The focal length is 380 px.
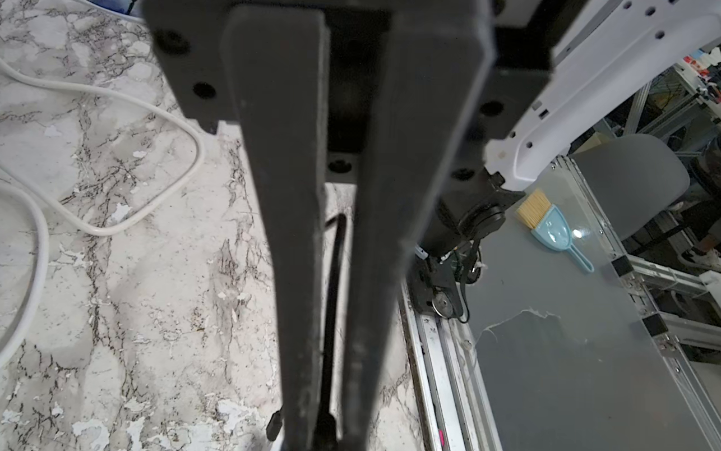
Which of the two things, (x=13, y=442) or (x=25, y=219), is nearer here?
(x=13, y=442)

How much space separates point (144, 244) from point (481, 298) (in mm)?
418

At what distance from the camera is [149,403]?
0.266m

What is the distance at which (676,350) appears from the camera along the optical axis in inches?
28.41

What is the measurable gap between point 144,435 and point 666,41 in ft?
1.598

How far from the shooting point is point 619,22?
349 millimetres

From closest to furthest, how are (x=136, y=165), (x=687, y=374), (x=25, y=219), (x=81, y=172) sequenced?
(x=25, y=219), (x=81, y=172), (x=136, y=165), (x=687, y=374)

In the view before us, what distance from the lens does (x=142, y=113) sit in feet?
1.305

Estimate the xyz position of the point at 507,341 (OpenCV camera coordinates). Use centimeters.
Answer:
(18.3, 13.9, 51.0)

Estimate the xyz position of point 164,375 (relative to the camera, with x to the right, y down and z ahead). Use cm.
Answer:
(-15.6, 11.2, 28.1)

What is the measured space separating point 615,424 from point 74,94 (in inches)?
29.49

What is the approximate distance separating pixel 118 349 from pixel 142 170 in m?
0.173

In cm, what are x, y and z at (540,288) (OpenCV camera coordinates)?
(26.6, 8.9, 61.2)

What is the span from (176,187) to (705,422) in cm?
82.6

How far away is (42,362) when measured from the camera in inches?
9.54

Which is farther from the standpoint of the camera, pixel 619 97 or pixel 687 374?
pixel 687 374

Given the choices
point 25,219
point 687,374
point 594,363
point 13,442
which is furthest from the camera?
point 687,374

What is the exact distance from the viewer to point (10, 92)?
33.0 cm

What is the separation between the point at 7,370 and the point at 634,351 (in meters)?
0.794

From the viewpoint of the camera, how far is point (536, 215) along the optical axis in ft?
2.322

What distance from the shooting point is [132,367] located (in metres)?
0.272

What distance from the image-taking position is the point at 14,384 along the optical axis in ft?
0.750

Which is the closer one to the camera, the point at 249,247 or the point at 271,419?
the point at 271,419
